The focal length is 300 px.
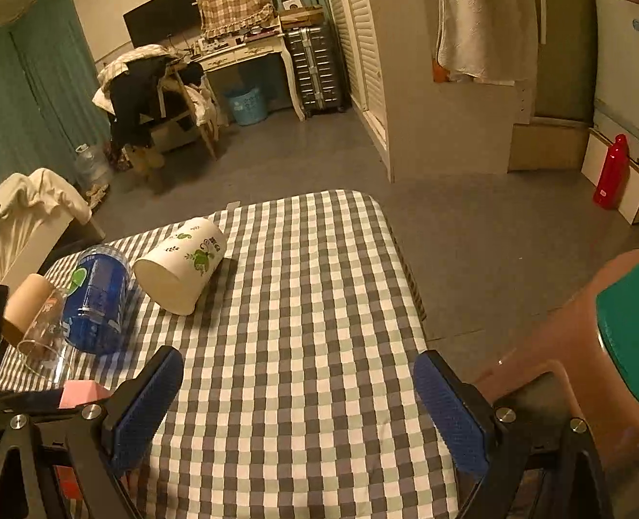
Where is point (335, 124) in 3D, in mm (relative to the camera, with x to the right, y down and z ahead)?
(120, -944, 1946)

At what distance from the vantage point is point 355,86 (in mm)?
1863

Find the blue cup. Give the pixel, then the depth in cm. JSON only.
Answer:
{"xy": [99, 300], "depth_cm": 22.6}

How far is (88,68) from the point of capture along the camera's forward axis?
6.215ft

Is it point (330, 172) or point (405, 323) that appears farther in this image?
point (330, 172)

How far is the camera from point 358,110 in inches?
74.02

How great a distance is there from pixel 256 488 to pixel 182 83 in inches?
76.82

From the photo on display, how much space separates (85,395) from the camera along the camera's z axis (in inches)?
6.34

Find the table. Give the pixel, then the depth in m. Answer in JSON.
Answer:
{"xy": [300, 329], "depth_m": 0.237}

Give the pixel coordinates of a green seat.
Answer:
(638, 329)

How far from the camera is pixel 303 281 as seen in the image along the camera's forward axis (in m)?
0.27

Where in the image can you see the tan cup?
(27, 305)

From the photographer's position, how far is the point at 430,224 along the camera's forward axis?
107.9cm

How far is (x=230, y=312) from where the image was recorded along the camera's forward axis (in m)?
0.26

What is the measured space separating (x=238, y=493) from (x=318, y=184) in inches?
53.64

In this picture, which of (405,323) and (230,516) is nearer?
(230,516)

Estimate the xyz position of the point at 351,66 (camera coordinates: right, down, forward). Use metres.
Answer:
(0.244, -1.359, 1.778)

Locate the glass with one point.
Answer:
[46,343]

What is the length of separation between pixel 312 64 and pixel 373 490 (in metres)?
2.28

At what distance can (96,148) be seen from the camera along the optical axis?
82.09 inches

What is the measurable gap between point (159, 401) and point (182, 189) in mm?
1844

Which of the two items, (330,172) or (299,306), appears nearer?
(299,306)
